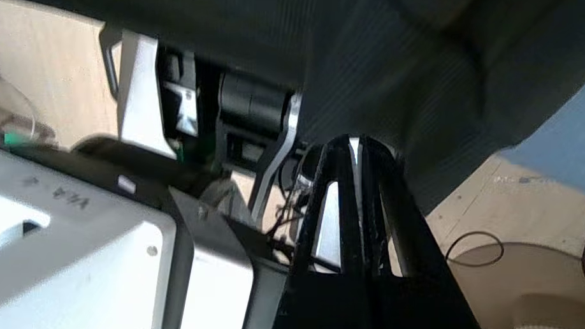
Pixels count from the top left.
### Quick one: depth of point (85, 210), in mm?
333 millimeters or so.

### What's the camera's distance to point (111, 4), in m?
Point (111, 4) sits about 0.222 meters away.

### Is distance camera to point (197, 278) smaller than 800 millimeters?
yes

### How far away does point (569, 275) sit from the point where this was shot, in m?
That's 0.891 meters.

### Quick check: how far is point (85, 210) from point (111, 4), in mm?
Roughly 177 millimeters.

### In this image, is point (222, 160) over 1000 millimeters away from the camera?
no

